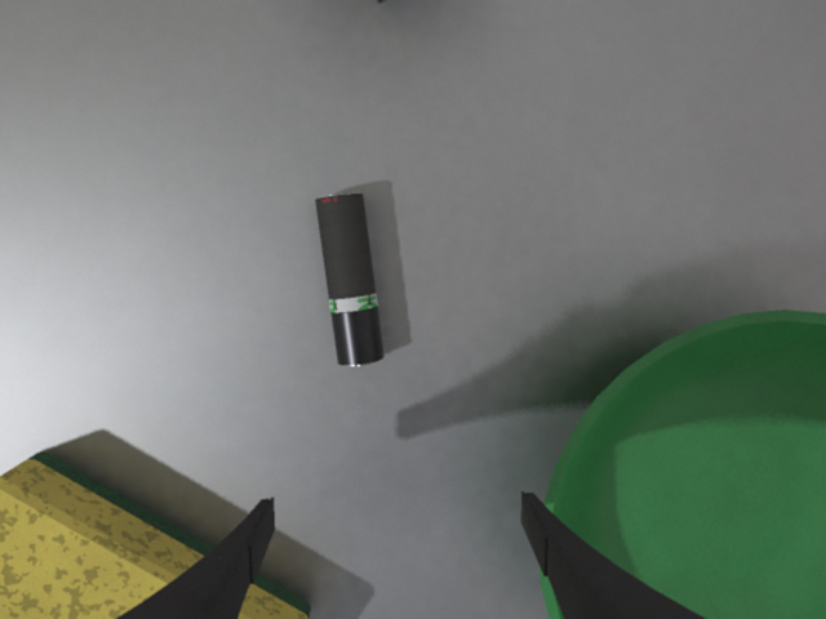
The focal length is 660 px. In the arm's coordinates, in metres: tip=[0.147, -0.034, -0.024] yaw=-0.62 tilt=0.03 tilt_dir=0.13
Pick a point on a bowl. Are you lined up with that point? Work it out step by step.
Bowl: at (773, 473)
Spot straight below the gripper: (395, 457)
Gap right in the image ≈ 0.123 m
Gap up in the image ≈ -0.008 m
Image right, in the arm's axes = (cos(yaw), sin(yaw)) = (cos(-0.62), sin(-0.62)) = (0.814, -0.581)
Image up, in the arm's axes = (-sin(yaw), cos(yaw)) = (0.581, 0.814)
Move = gap right × image right + gap up × image up = 0.123 × (0.814, -0.581) + (-0.008) × (0.581, 0.814) = (0.095, -0.078) m
New position = tip + move = (0.147, -0.034) + (0.095, -0.078) = (0.242, -0.112) m
Length of the move = √(0.095² + (-0.078)²) = 0.123 m
Lined up (within 0.02 m)? 0.123 ≥ 0.02, so no
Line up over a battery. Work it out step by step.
Battery: at (350, 279)
Spot straight below the gripper: (395, 457)
Gap right in the image ≈ -0.012 m
Gap up in the image ≈ 0.058 m
Image right, in the arm's axes = (cos(yaw), sin(yaw)) = (cos(-0.62), sin(-0.62)) = (0.814, -0.581)
Image up, in the arm's axes = (-sin(yaw), cos(yaw)) = (0.581, 0.814)
Move = gap right × image right + gap up × image up = -0.012 × (0.814, -0.581) + 0.058 × (0.581, 0.814) = (0.024, 0.054) m
New position = tip + move = (0.147, -0.034) + (0.024, 0.054) = (0.171, 0.020) m
Length of the move = √(0.024² + 0.054²) = 0.059 m
Lined up before the move (within 0.02 m)? 0.059 ≥ 0.02, so no
